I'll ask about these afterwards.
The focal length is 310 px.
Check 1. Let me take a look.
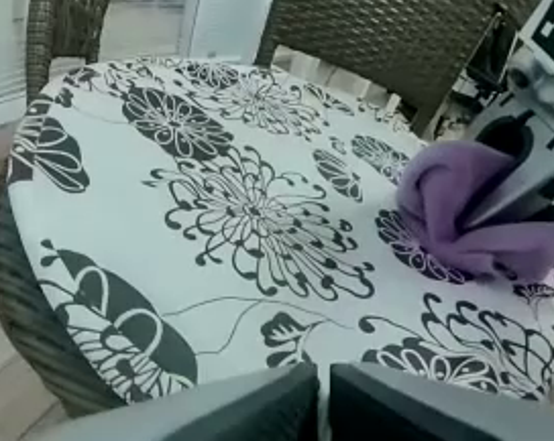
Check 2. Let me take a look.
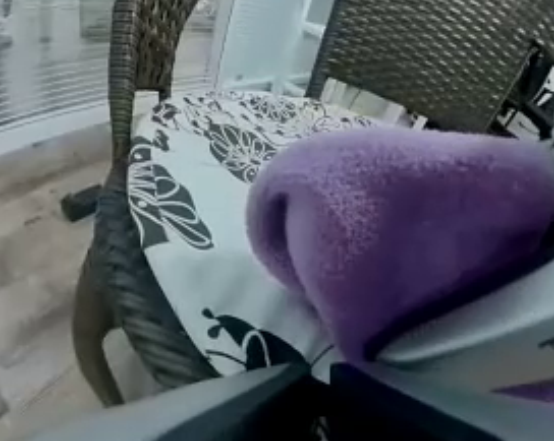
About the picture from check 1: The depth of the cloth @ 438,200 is 0.182 m.
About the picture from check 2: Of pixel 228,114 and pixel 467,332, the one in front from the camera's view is pixel 467,332.
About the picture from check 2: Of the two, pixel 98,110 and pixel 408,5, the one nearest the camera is pixel 408,5.
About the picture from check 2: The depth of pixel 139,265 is 0.134 m.
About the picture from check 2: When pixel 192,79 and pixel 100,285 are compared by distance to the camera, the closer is pixel 100,285.
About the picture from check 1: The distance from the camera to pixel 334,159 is 0.258 m.
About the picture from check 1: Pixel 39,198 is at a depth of 0.113 m.
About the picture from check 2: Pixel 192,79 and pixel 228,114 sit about 1.021 m from each other.
